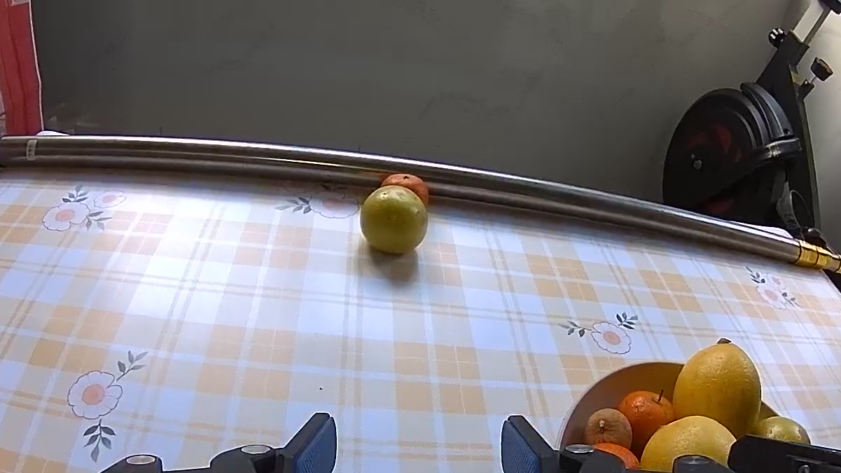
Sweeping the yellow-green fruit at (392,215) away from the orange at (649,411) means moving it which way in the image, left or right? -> left
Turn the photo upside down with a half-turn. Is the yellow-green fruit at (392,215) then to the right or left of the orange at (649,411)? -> right
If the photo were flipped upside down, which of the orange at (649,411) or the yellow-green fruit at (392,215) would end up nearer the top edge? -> the orange
